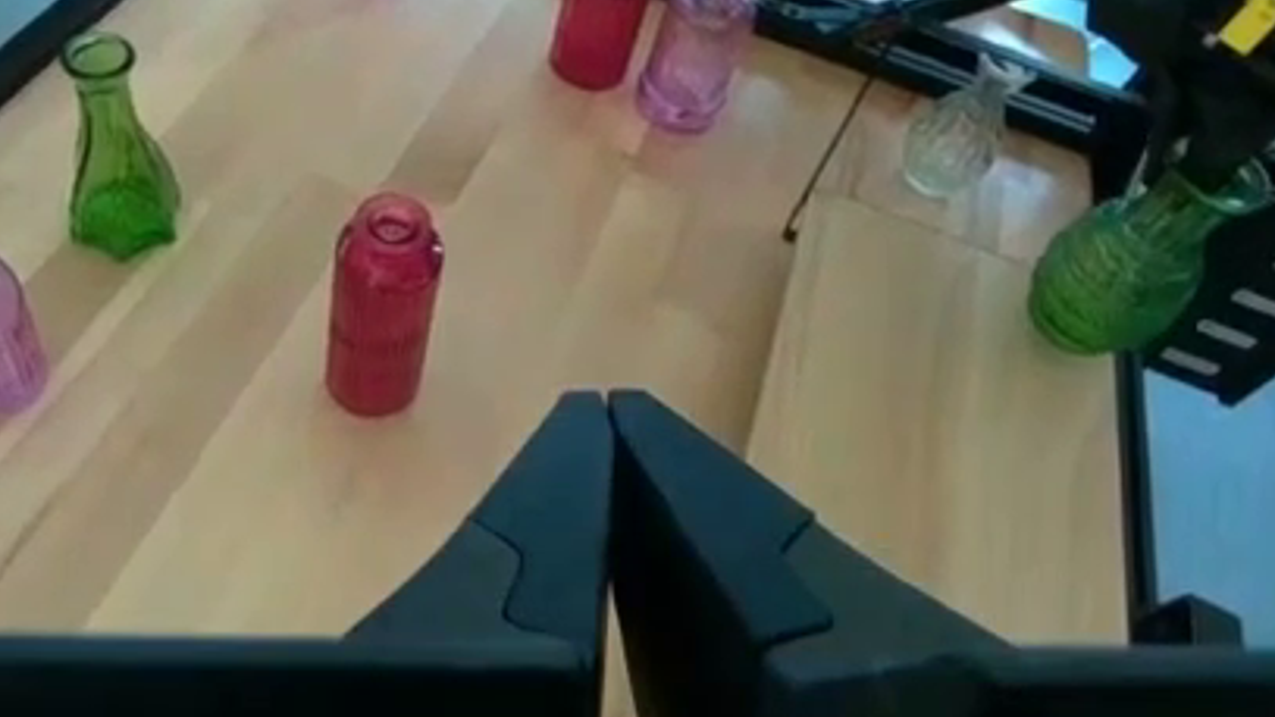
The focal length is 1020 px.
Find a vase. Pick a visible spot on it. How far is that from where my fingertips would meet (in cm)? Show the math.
Where the fingertips would meet: at (597, 431), depth ≈ 11.0 cm
Vase: at (1116, 270), depth ≈ 53.3 cm
Ahead = object depth - fingertip depth = 53.3 - 11.0 = 42.3 cm
Right of the fingertips ≈ 31.5 cm
Down from the fingertips ≈ -1.0 cm
Straight-line distance = sqrt(ahead^2 + right^2 + down^2) = sqrt(42.3^2 + 31.5^2 + (-1.0)^2) = 52.7 cm
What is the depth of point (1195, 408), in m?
1.78
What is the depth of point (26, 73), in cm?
66.1
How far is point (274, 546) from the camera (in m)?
0.49
